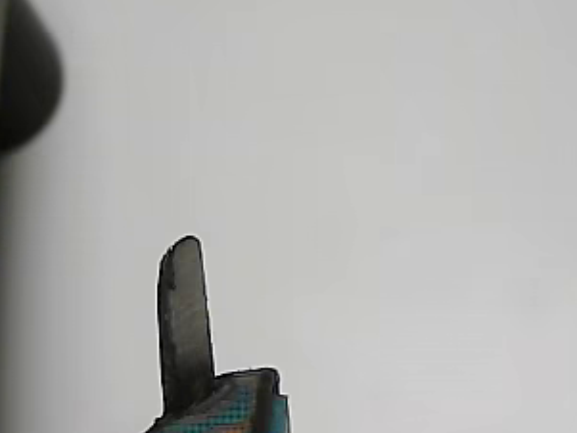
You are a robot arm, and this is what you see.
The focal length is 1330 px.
Could you estimate how far pixel (436, 148) is from the camera? A rough figure will do. approximately 31 cm
How much distance separates the camera from pixel (520, 232)? A rough figure will do. approximately 30 cm
So how far is pixel (520, 232) from pixel (428, 278)? A rough figure will do. approximately 2 cm
what is distance of pixel (574, 194) to the camera
A rough figure will do. approximately 30 cm
Pixel (439, 144) is how far from the camera? A rough figure will do. approximately 31 cm
In the actual world, pixel (206, 202) is how far from pixel (436, 148)? A rough figure will do. approximately 6 cm
